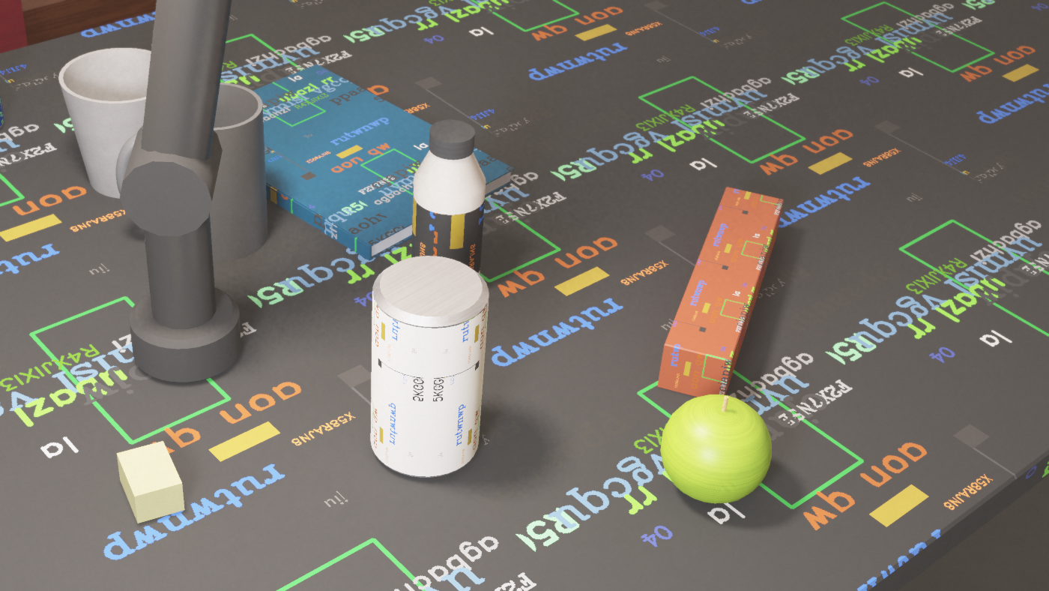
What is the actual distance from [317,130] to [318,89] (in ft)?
0.222

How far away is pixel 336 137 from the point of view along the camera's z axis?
3.790 ft

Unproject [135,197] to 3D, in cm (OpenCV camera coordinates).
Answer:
(-22.5, -5.7, 84.3)

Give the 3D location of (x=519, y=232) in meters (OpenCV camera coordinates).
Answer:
(-0.004, -0.047, 1.090)

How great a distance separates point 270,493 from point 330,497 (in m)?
0.035

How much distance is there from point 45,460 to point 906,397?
549mm

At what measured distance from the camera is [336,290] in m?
1.015

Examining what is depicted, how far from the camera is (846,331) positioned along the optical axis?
1019mm

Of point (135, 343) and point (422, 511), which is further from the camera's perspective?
point (135, 343)

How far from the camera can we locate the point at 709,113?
4.124 ft

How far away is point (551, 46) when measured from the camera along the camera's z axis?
1338 mm

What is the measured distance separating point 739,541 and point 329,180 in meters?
0.440

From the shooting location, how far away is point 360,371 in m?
0.947

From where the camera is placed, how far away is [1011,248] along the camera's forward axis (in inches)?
44.11

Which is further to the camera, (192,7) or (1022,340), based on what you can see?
(1022,340)

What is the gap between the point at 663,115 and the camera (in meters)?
1.248
